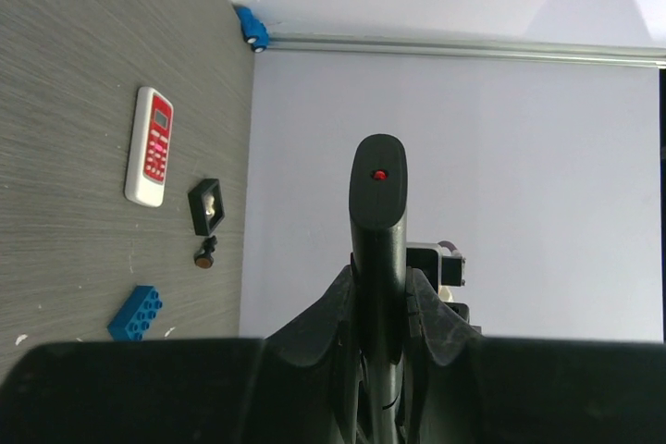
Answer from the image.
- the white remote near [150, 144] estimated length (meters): 0.14
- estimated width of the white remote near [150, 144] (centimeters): 5
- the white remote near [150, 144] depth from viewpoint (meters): 0.45
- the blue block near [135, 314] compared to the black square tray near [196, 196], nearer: blue block
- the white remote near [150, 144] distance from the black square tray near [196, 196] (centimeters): 14
